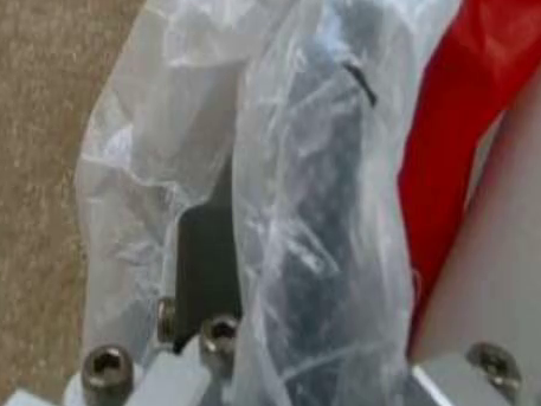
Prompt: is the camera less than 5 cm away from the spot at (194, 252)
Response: No

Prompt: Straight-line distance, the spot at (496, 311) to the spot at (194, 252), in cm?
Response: 7.8 cm

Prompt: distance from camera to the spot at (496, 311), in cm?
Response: 15.1 cm

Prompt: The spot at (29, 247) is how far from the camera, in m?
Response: 0.334 m

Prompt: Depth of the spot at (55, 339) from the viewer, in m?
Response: 0.326 m

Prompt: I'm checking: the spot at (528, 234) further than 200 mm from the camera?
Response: No

